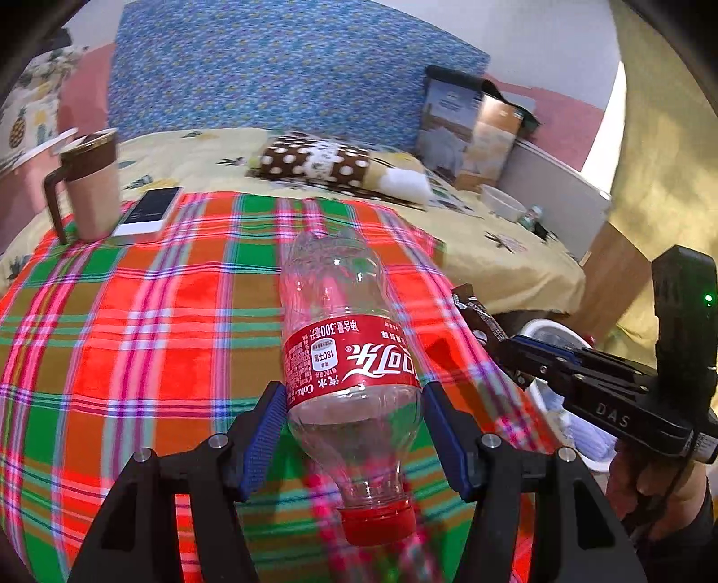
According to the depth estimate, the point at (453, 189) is one hundred nine centimetres from the camera.
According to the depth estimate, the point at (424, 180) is seventy centimetres from the camera.
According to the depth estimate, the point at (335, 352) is eleven centimetres from the camera.
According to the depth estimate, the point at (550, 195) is ninety-four centimetres from the camera.
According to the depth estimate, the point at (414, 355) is twenty-three centimetres from the camera.
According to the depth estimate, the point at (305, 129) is one hundred ten centimetres from the camera.
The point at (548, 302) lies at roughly eighty centimetres from the camera.
